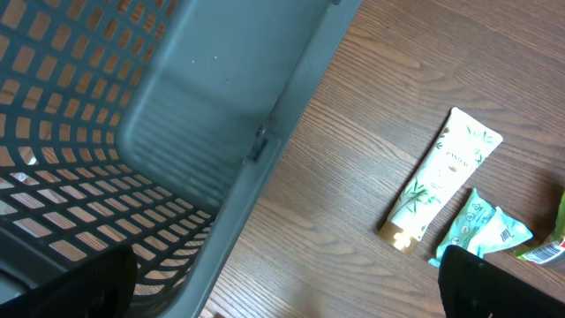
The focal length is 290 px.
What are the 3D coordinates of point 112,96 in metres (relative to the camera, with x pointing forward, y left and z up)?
(0.409, 0.247, 0.091)

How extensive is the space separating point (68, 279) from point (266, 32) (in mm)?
442

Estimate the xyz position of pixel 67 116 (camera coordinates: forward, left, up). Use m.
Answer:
(0.349, 0.267, 0.054)

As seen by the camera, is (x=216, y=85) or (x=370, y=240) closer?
(x=370, y=240)

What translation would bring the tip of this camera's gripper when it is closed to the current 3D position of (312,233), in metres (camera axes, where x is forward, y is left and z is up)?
(0.335, -0.044, -0.076)

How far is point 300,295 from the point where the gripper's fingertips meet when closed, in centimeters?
37.6

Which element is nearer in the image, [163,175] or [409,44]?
[409,44]

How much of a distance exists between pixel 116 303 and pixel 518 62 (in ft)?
1.738

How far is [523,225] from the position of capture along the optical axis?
0.362 metres

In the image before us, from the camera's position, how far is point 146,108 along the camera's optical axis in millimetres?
465

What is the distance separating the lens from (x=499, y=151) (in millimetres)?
402

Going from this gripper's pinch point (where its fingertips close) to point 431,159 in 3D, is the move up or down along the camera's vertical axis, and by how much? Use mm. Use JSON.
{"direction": "up", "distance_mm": 35}

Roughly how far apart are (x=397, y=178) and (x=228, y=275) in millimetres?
295

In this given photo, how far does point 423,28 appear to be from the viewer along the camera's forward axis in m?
0.420

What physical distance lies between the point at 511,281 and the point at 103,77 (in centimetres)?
45.0

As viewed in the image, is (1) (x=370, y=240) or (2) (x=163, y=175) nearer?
(1) (x=370, y=240)

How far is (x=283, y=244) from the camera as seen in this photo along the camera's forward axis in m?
0.435

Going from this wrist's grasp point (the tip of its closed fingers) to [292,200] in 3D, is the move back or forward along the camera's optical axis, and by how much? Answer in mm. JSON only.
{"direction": "forward", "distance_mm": 340}

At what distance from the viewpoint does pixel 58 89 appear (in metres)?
0.324

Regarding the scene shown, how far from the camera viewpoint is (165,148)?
0.458 m

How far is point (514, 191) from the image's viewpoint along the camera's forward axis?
1.304 feet

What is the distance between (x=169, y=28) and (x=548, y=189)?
60.4 centimetres

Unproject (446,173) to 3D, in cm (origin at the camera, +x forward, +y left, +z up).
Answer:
(38.3, -21.8, -1.8)

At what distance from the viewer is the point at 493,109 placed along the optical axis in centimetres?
40.4

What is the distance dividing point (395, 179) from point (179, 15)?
1.380 ft
